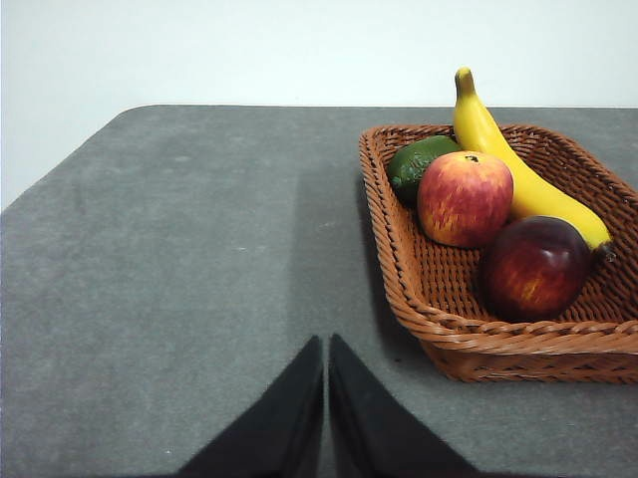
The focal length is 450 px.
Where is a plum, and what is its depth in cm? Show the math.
Location: (534, 267)
Edges: (496, 314), (570, 225)
Size in pixels = sqrt((570 - 496)^2 + (314 - 225)^2) = 116 px
True size: about 6.9 cm
Depth = focal length * true size / size in pixels = 450 * 6.9 / 116 = 26.8 cm
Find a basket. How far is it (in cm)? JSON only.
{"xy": [419, 299], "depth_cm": 22.8}
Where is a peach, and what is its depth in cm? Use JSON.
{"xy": [464, 198], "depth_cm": 32.0}
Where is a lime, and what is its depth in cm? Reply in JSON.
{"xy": [417, 162], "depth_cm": 38.3}
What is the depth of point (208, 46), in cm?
64.1
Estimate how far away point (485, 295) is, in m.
0.294
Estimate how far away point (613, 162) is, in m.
0.535
